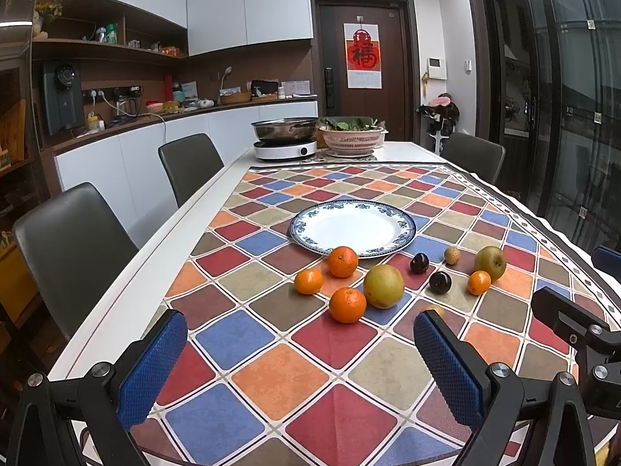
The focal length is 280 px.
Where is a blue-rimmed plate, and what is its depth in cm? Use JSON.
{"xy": [374, 229], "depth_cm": 46.8}
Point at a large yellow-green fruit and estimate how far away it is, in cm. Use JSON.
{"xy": [384, 286], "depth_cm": 28.3}
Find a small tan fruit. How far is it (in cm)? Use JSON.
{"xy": [451, 253], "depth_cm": 35.3}
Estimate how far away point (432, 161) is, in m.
0.94
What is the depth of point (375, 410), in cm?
19.0
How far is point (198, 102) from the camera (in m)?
2.05
